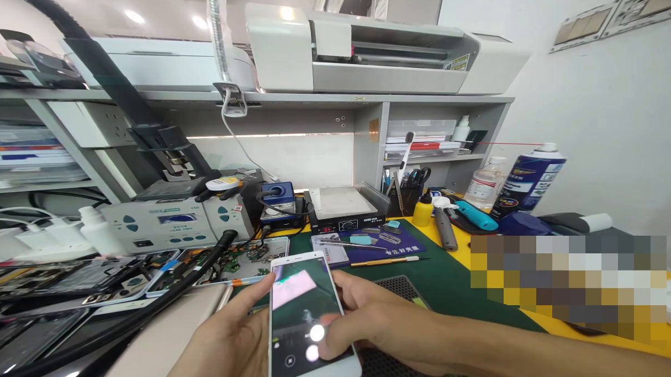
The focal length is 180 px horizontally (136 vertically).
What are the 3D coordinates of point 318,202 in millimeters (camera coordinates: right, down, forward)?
(-40, 43, 421)

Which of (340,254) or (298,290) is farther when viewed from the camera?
(340,254)

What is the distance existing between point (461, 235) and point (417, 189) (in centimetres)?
14.7

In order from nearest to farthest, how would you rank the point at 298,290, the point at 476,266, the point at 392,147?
the point at 298,290
the point at 476,266
the point at 392,147

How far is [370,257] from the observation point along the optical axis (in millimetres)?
303

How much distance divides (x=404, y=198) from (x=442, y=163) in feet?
0.95

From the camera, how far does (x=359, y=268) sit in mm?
286

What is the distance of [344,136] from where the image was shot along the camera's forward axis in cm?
53.6

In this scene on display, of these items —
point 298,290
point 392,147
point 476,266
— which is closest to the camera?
point 298,290

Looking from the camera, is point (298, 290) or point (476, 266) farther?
point (476, 266)

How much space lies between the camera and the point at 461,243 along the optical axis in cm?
33.0

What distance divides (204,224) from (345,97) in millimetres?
390

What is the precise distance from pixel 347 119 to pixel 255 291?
1.714 ft

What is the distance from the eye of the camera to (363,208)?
1.252 feet

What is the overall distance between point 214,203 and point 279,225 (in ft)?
0.45

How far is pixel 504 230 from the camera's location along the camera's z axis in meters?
0.34

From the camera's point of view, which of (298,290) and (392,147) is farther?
(392,147)

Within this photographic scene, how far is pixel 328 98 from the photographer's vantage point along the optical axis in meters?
0.32

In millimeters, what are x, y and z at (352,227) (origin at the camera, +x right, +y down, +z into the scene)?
(36, 104, 361)

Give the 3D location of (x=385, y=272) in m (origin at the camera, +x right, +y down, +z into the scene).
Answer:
(0.078, 0.172, 0.277)

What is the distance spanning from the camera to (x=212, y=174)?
1.204 feet

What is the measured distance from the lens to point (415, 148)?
0.40 metres

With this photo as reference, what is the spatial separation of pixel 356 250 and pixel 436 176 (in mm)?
462
